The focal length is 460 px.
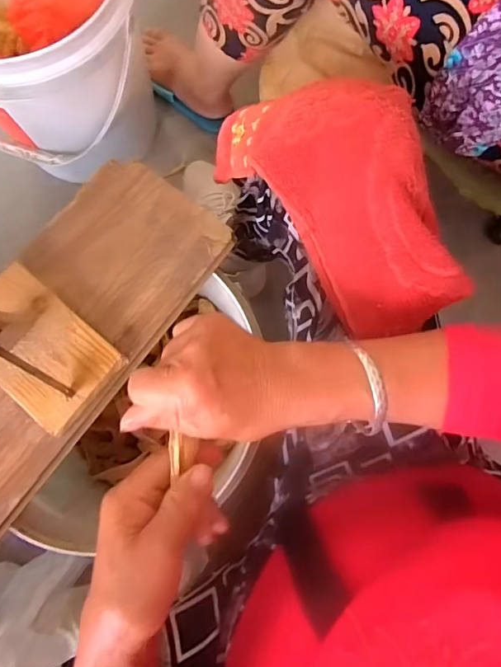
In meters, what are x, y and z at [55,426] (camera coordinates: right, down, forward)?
(-0.172, 0.078, 0.415)

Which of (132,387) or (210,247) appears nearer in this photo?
(132,387)

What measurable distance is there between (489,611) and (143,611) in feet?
0.603

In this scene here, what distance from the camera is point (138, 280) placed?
0.448 m

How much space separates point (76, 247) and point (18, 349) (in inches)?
4.36

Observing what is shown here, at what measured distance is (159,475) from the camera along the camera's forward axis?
1.069ft

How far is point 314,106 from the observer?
12.83 inches

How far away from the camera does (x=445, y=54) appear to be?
42.2 cm

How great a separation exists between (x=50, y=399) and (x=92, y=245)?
152 millimetres

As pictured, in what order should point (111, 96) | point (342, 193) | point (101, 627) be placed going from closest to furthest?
1. point (101, 627)
2. point (342, 193)
3. point (111, 96)

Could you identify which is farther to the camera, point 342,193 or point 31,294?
point 31,294

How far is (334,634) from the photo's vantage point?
12.39 inches

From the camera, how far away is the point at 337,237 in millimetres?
354

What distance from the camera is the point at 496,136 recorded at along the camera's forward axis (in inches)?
17.12

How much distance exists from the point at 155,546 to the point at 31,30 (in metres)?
0.637

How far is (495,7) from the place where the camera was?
38.7 cm

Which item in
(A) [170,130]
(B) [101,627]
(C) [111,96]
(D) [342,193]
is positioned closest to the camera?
(B) [101,627]

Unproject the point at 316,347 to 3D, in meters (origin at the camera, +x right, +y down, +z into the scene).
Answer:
(0.045, 0.007, 0.327)

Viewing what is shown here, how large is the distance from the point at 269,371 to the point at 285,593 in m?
0.172

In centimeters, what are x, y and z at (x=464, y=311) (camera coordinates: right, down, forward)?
(37.0, -4.6, 81.7)

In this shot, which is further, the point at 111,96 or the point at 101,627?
the point at 111,96

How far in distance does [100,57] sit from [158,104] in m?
0.313

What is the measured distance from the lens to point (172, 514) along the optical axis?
306 mm
